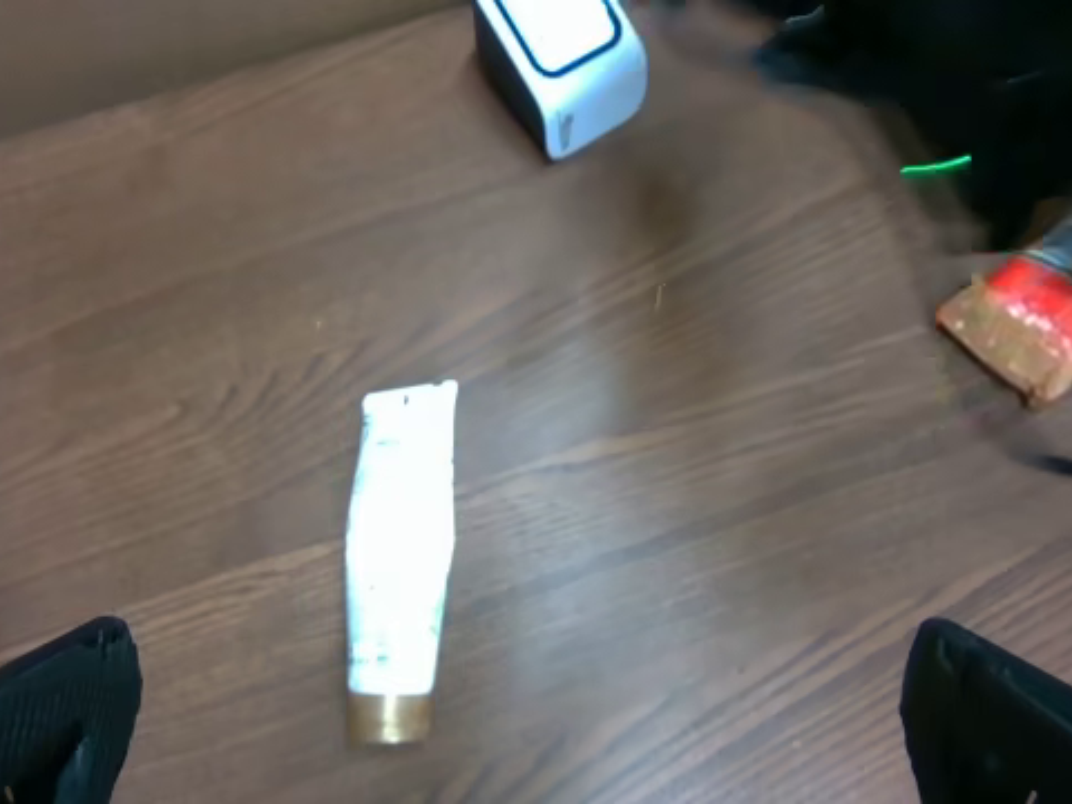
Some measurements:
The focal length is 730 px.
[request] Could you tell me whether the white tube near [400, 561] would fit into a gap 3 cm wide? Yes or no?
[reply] No
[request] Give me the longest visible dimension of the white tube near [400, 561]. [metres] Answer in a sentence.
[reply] The longest measurement of the white tube near [400, 561] is around 0.219 m.
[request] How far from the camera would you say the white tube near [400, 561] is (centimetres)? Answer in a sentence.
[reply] The estimated depth of the white tube near [400, 561] from the camera is 43.7 cm.
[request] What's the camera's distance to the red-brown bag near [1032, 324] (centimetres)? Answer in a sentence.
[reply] In camera coordinates, the red-brown bag near [1032, 324] has a depth of 47.9 cm.
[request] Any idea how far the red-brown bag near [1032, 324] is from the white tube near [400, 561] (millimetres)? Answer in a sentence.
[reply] The Euclidean distance from the red-brown bag near [1032, 324] to the white tube near [400, 561] measures 442 mm.
